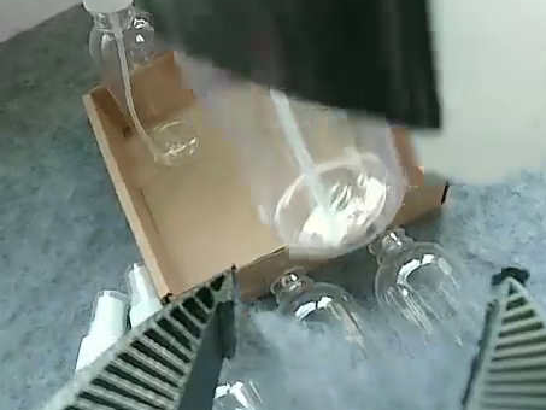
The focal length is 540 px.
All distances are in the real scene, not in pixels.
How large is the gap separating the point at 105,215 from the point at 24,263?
0.053 m

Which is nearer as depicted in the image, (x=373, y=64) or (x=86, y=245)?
(x=373, y=64)

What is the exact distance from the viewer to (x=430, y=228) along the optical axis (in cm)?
28.6

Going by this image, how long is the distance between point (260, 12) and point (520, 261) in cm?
22.4

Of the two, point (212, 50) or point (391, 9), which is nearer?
point (391, 9)

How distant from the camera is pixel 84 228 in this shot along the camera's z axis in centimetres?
31.9

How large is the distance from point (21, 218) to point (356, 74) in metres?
0.294

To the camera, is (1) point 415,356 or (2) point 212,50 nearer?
(2) point 212,50

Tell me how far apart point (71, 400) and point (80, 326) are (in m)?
0.212

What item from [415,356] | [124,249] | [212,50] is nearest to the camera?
[212,50]

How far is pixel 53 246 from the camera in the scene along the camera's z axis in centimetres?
31.5

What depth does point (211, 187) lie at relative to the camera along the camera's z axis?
31.9cm

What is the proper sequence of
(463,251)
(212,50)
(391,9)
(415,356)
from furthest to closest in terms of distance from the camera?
(463,251) > (415,356) > (212,50) > (391,9)

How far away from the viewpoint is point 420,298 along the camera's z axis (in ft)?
0.878

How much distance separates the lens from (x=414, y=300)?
268mm

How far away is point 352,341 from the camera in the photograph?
0.857 ft

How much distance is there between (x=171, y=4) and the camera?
0.103 meters

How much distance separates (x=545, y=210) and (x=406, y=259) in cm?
8.2

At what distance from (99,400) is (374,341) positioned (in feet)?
0.622

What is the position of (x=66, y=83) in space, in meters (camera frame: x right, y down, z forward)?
(-0.149, -0.088, 0.388)

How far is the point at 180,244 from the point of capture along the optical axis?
30.1 centimetres

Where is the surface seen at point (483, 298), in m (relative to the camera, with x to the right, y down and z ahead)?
(0.100, 0.044, 0.263)

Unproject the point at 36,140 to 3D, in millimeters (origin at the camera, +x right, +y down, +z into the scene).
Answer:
(-160, -44, 363)
